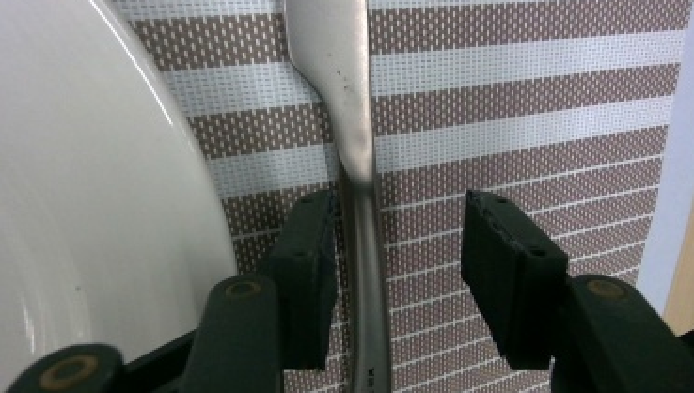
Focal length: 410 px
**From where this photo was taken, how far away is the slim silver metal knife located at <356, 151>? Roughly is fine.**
~113 millimetres

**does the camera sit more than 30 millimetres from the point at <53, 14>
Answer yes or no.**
yes

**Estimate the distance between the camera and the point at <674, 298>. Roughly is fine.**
~208 millimetres

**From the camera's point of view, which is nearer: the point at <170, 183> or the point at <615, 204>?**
the point at <170, 183>

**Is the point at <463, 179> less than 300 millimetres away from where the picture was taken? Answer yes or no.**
yes

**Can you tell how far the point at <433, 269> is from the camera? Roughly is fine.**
~140 millimetres

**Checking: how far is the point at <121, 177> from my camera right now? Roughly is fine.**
~74 millimetres

